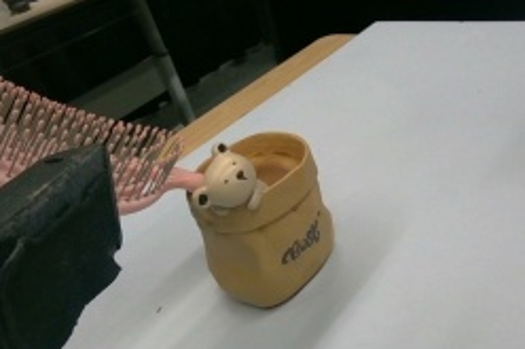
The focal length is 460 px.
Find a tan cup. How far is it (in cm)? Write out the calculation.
Pixel: (265, 223)
Edges: (204, 239), (322, 203)
Size in pixels = √((322 − 204)² + (239 − 203)²) = 123 px
Real size ≈ 7.2 cm
Depth = focal length × real size ÷ size in pixels = 460 × 7.2 ÷ 123 = 26.9 cm
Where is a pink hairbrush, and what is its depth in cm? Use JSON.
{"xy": [7, 125], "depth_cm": 18.5}
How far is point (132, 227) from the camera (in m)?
0.391
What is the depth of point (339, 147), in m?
0.412
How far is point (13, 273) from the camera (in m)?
0.065
